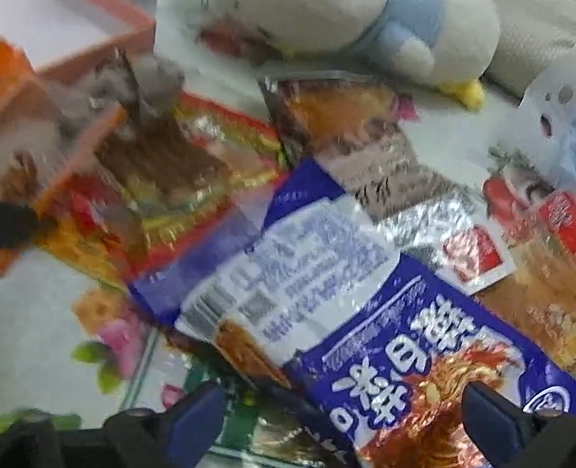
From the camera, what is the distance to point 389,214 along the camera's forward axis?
9.76 inches

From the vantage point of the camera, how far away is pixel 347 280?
0.20m

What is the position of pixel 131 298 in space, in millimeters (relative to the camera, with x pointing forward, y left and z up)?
(209, 72, -28)

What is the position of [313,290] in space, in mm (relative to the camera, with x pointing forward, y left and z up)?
(195, -11, -23)

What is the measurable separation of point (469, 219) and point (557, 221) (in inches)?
3.69

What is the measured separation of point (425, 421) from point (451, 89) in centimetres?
29.9

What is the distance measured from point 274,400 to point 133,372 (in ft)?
0.20

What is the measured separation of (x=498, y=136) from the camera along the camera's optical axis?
36.8 centimetres

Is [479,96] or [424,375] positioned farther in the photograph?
[479,96]

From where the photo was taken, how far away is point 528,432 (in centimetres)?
8.2

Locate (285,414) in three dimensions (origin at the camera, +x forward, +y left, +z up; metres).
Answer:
(0.188, 0.002, -0.075)

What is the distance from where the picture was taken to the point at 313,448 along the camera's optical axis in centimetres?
18.1

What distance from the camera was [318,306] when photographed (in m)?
0.19

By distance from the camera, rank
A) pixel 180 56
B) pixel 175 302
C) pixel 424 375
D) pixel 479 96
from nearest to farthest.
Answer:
1. pixel 424 375
2. pixel 175 302
3. pixel 180 56
4. pixel 479 96

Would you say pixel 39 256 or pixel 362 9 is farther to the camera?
pixel 362 9

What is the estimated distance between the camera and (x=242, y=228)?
22.2 cm

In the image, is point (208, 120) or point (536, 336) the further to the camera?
point (208, 120)

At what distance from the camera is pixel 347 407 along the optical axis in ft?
0.54

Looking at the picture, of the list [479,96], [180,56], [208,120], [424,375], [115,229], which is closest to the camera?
[424,375]

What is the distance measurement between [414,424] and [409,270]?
0.07 meters

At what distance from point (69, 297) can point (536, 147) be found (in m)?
0.34

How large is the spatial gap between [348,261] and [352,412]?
0.223 feet

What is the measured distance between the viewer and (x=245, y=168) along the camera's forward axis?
0.824 ft
